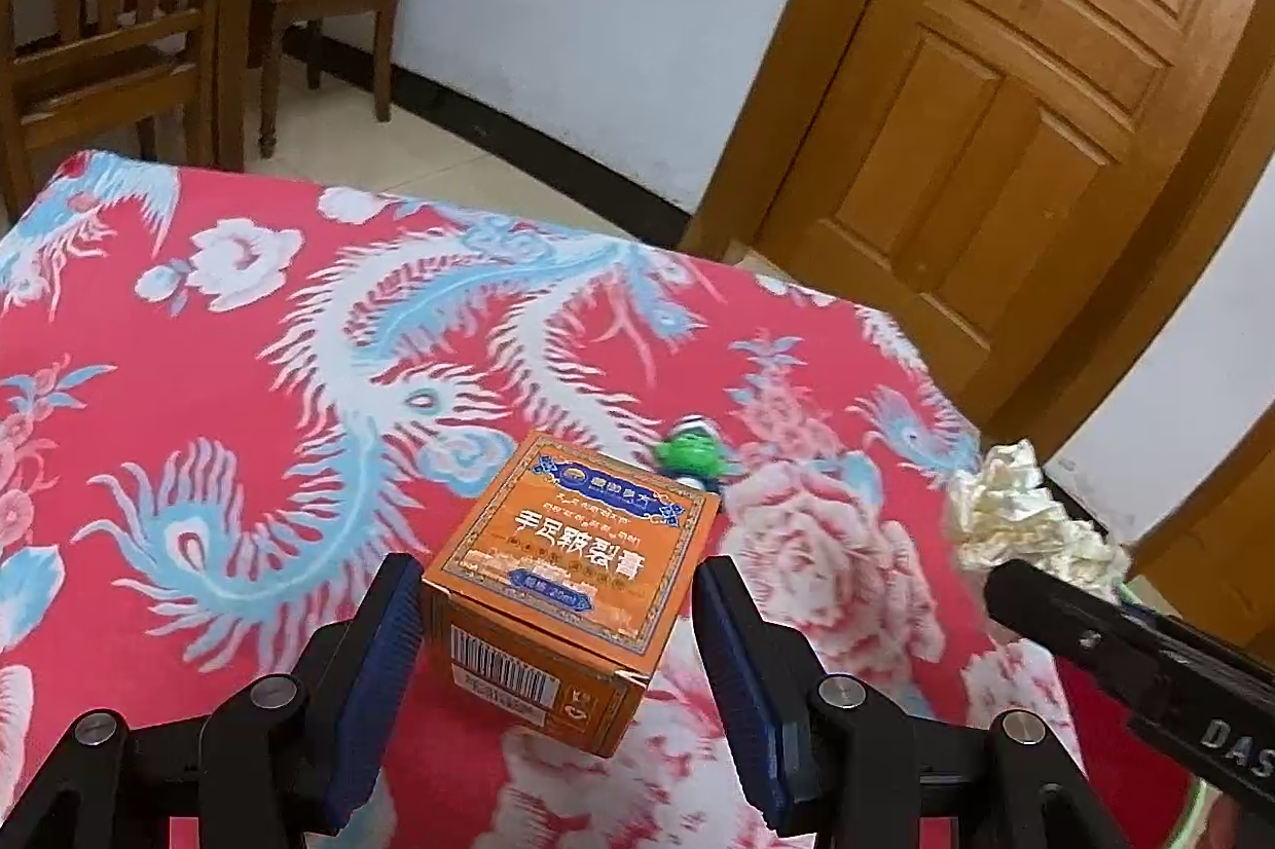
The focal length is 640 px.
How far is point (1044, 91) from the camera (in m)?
0.946
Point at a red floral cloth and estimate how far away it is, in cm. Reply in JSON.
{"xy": [158, 446], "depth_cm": 19.9}
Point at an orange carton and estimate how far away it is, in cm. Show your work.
Location: (553, 599)
Edge pixels: (449, 540), (670, 631)
Apparent size = sqrt((670 - 449)**2 + (631 - 540)**2) = 239 px
Real size ~ 4.3 cm
Distance from the camera = focal length * real size / apparent size = 640 * 4.3 / 239 = 11.5 cm
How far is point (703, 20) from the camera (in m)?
1.127
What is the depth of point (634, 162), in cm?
141.0
